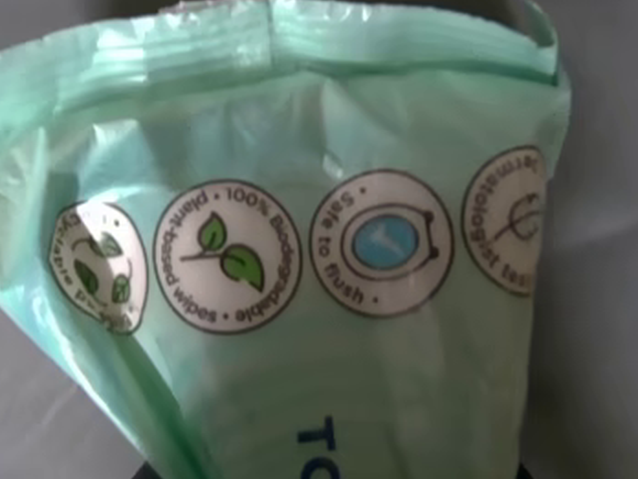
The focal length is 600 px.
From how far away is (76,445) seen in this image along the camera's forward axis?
4.35 inches

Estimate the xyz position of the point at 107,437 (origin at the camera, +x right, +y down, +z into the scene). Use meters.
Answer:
(-0.039, 0.036, 0.110)

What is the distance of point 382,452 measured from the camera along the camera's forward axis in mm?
64

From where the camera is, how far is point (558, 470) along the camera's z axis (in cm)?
11.0

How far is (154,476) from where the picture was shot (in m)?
0.072

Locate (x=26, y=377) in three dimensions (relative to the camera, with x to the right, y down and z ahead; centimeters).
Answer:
(-5.2, 2.5, 10.7)

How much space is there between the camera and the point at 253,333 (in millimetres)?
65

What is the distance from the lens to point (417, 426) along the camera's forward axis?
65 millimetres

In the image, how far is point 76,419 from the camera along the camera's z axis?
4.28 inches

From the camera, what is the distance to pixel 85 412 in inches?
4.26

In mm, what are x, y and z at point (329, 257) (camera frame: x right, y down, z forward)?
(1, 2, 65)

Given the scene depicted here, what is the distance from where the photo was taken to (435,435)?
0.065 metres
